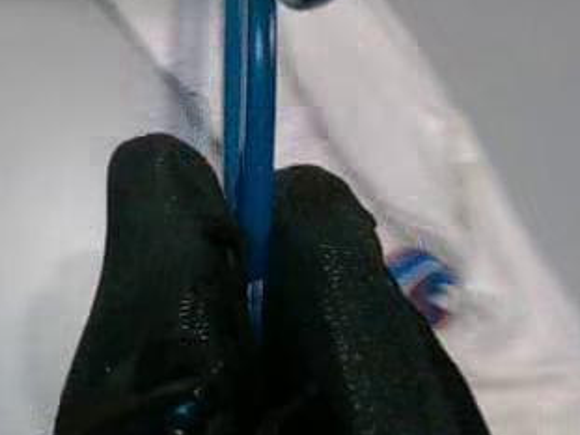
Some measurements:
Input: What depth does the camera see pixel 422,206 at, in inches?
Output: Close to 12in.
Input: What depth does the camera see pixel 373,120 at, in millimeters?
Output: I'd estimate 355mm.
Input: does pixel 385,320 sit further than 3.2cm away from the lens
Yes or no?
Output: Yes.
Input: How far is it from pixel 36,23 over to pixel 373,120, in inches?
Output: About 7in.
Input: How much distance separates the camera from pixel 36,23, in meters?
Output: Pixel 36,23 sits about 0.36m away.
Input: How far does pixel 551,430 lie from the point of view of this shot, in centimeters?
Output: 26cm.
